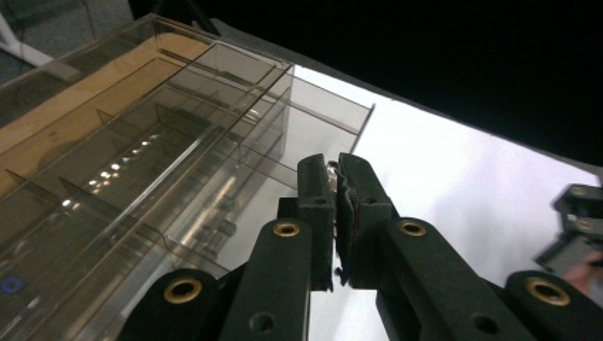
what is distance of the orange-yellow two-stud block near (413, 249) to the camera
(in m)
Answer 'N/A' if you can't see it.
N/A
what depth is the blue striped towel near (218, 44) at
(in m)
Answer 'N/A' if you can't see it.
N/A
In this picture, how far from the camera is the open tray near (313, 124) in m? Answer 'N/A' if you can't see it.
Around 0.257 meters.
